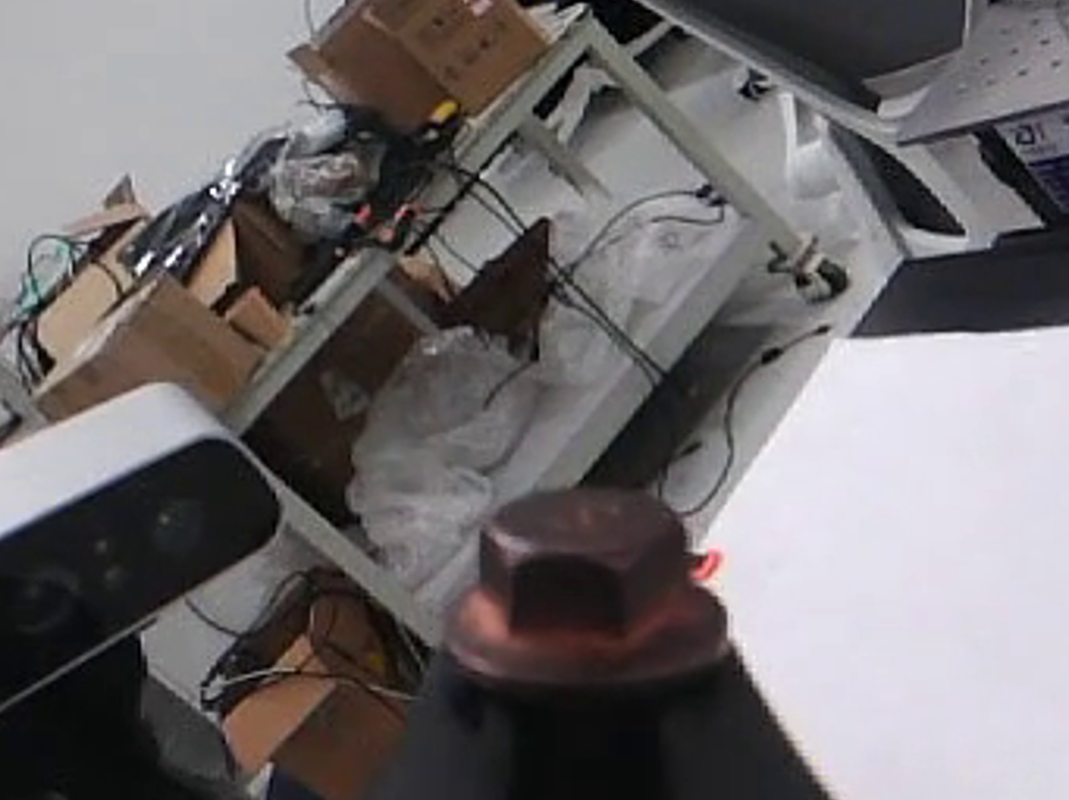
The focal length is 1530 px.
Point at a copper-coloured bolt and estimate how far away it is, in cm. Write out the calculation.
Location: (590, 603)
Endpoints: (478, 589), (700, 589)
Apparent size = 700 − 478 = 222 px
Physical size ≈ 1.6 cm
Distance = focal length × physical size ÷ apparent size = 1530 × 1.6 ÷ 222 = 11.0 cm
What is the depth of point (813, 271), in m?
2.641
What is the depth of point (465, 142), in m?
2.469
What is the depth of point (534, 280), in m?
2.840
